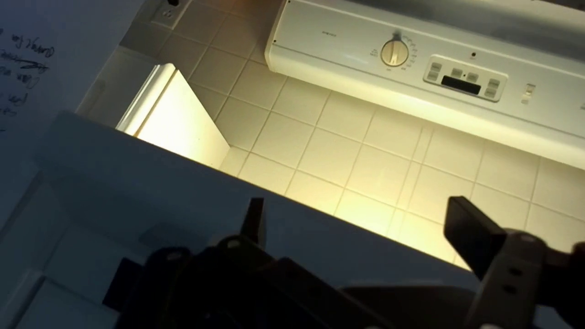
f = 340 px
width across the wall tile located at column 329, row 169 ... 11.6 centimeters
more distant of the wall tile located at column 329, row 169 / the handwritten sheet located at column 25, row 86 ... the wall tile
